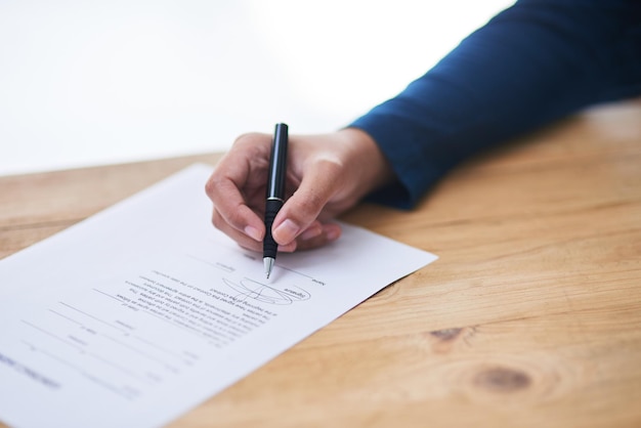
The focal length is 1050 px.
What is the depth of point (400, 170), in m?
0.855
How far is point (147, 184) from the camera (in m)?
0.896
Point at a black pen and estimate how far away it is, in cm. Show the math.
Pixel: (274, 193)
Edge pixels: (268, 276), (281, 123)
Span in the image = sqrt((281 - 268)**2 + (276 - 123)**2) = 154 px
Real span ~ 11.5 cm
Depth = focal length * real span / span in the image = 1050 * 11.5 / 154 = 78.4 cm
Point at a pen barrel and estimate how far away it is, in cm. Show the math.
Pixel: (278, 163)
Edge pixels: (274, 197), (282, 123)
Span in the image = sqrt((282 - 274)**2 + (197 - 123)**2) = 74 px
Real span ~ 5.6 cm
Depth = focal length * real span / span in the image = 1050 * 5.6 / 74 = 79.5 cm
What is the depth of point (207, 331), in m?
0.682
